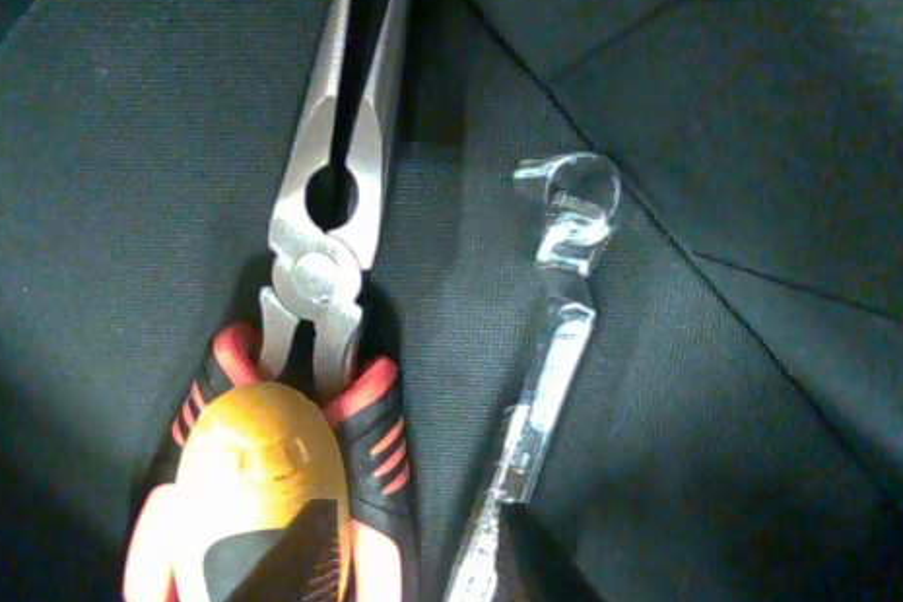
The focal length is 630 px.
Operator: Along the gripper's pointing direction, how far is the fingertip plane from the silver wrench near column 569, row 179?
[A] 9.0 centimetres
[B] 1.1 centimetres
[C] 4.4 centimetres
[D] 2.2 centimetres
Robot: C
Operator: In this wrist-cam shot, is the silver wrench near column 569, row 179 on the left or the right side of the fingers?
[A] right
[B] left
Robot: A
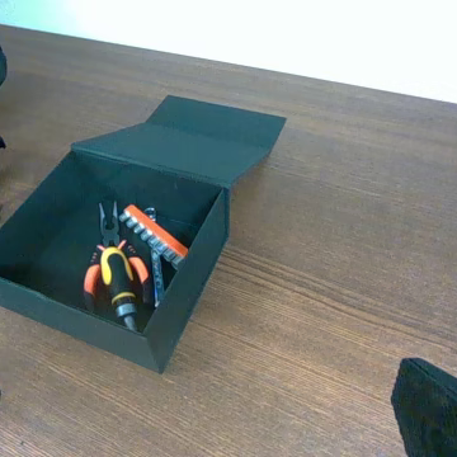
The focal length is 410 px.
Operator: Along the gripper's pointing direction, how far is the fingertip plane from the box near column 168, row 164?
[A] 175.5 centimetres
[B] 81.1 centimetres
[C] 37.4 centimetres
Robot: C
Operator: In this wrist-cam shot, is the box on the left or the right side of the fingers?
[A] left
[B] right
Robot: A
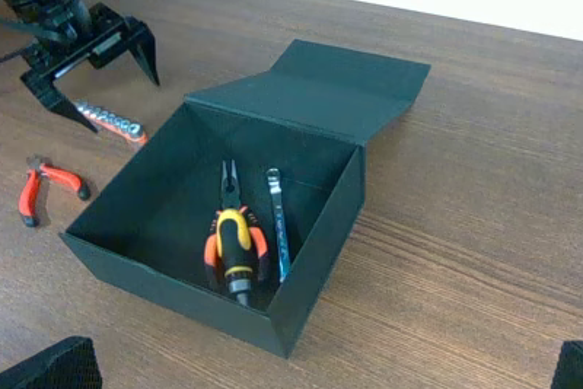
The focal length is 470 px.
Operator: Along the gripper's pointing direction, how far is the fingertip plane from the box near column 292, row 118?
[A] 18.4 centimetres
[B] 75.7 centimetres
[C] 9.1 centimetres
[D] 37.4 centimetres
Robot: D
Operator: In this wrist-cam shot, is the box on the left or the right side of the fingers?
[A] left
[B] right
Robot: A
